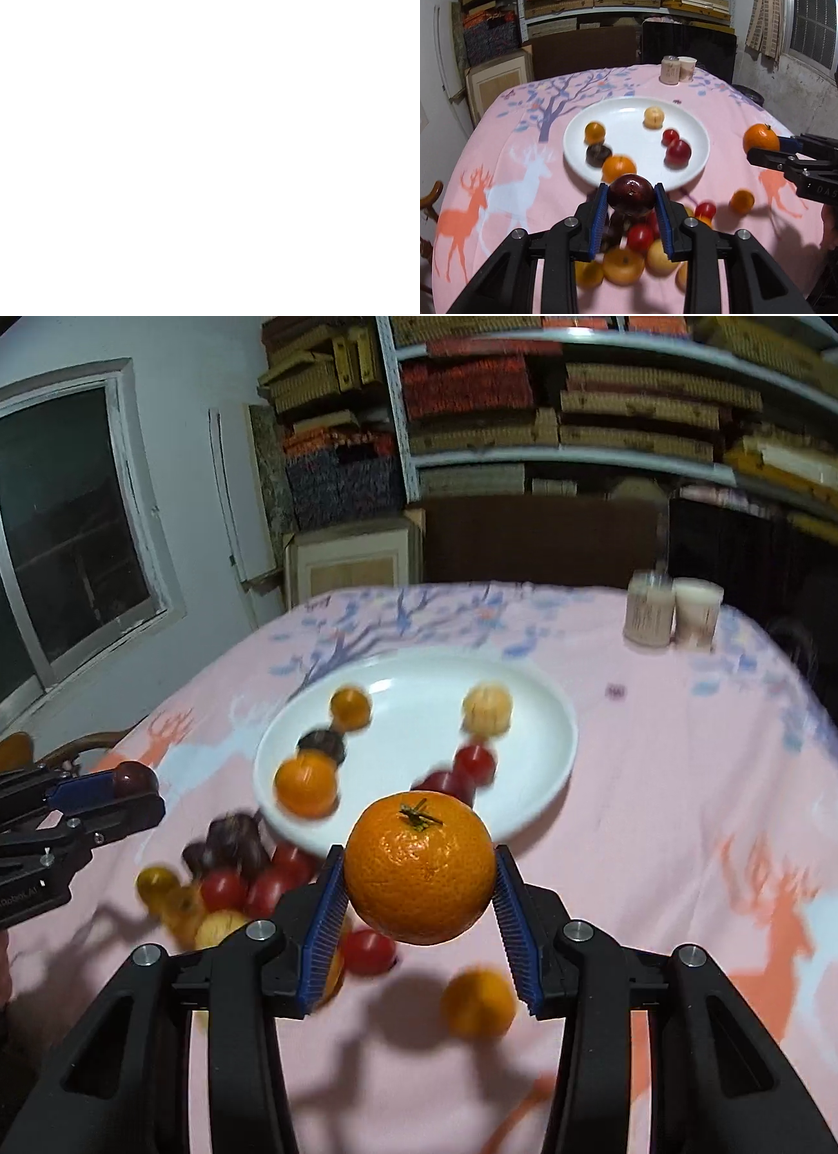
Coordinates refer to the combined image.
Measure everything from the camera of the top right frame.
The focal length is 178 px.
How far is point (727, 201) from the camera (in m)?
0.232
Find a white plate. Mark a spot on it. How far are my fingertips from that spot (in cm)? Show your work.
Where the fingertips would meet: pixel (629, 191), depth ≈ 13.1 cm
White plate: pixel (696, 133), depth ≈ 32.6 cm
Ahead = object depth − fingertip depth = 32.6 − 13.1 = 19.5 cm
Right of the fingertips ≈ 12.7 cm
Down from the fingertips ≈ -5.6 cm
Straight-line distance = √(ahead² + right² + down²) = √(19.5² + 12.7² + (-5.6)²) = 23.9 cm
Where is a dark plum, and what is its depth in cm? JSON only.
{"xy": [631, 196], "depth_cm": 10.4}
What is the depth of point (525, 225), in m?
0.196
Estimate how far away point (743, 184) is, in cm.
25.2
